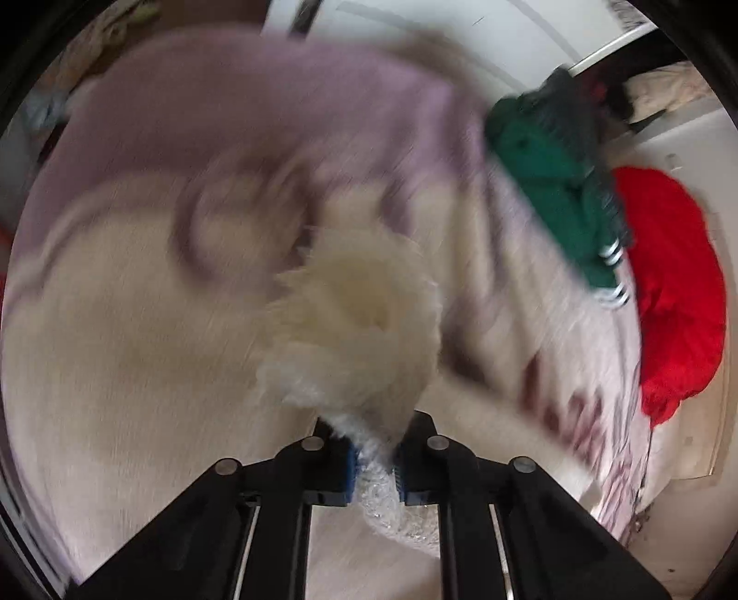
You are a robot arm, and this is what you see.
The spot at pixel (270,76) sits 204mm from the camera.
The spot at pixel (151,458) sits 124mm from the camera.
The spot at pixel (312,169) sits 208mm from the camera.
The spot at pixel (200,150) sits 168mm from the camera.
